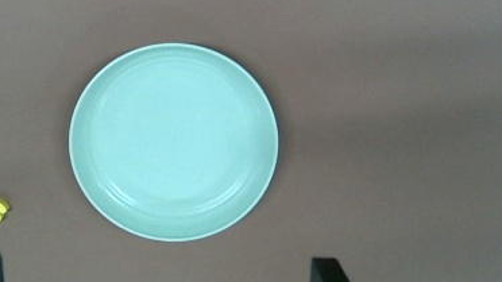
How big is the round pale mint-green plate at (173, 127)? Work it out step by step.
Physical span: about 19.7 cm
Edge pixels: (69, 142), (277, 142)
Span in pixels = 277 - 69 = 208 px
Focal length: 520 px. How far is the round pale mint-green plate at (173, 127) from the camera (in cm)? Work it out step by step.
Distance from the camera = focal length * physical span / span in pixels = 520 * 19.7 / 208 = 49.2 cm
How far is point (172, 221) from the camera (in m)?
0.52
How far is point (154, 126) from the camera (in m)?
0.51
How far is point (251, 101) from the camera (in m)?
0.50
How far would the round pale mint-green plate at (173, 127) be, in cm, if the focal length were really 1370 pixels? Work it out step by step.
Distance from the camera = focal length * physical span / span in pixels = 1370 * 19.7 / 208 = 129.8 cm
